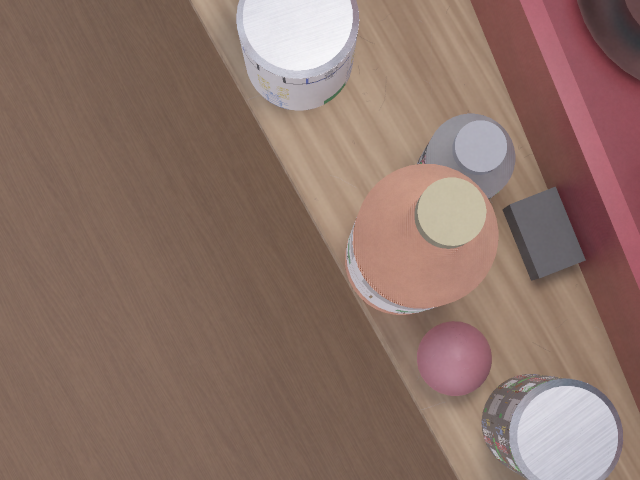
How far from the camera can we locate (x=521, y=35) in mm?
756

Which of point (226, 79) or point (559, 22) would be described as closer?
point (559, 22)

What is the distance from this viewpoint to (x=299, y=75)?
0.737 meters

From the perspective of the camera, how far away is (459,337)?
2.583 ft

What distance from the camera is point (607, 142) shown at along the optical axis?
0.841 m

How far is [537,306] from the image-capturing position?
83.4 cm

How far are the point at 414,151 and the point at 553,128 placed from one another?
112 mm

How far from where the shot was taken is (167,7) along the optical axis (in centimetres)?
161.7

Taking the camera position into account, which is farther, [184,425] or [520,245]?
[184,425]

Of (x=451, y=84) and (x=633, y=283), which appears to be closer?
(x=633, y=283)

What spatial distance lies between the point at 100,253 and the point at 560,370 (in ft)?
2.895

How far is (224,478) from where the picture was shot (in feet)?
5.138

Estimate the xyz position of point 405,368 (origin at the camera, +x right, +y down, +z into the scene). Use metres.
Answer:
(0.058, 0.087, 0.830)

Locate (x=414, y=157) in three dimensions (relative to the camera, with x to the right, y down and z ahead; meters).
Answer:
(0.065, -0.056, 0.842)

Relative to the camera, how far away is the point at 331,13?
0.738 m

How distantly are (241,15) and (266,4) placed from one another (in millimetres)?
16

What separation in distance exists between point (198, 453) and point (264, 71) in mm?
912
